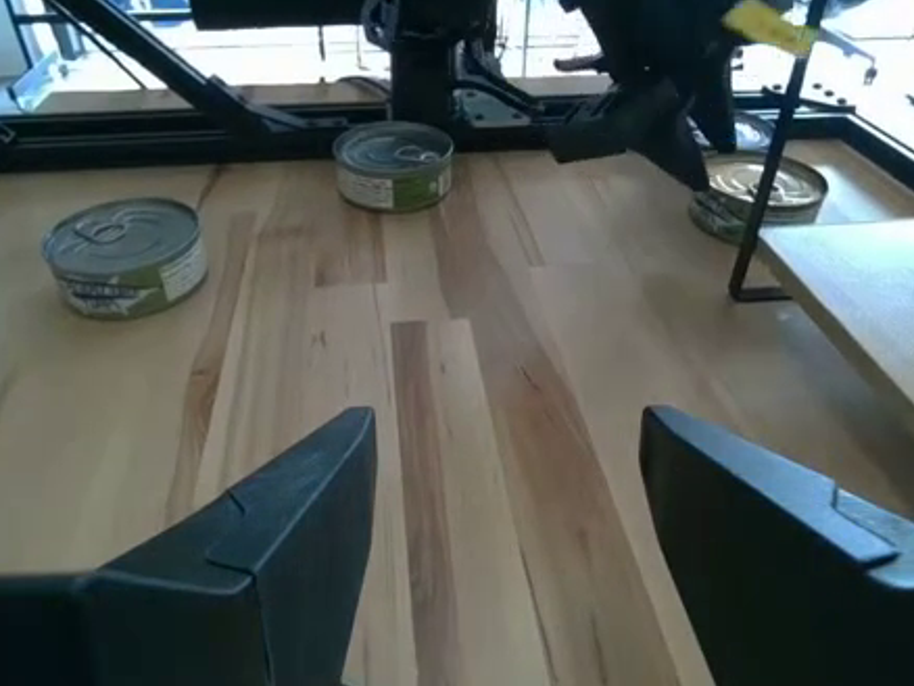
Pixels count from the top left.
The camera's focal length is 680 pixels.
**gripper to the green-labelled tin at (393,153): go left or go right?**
Left.

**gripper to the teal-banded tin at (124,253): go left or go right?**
Left.

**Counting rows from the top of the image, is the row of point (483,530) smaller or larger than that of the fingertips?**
Larger.

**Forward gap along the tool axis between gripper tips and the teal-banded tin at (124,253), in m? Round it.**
0.27 m.

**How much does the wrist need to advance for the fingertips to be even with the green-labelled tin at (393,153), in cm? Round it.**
40 cm.

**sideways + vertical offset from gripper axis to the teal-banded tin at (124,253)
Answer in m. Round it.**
Left: 0.20 m / down: 0.04 m.

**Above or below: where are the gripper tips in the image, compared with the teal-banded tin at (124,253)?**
Below.

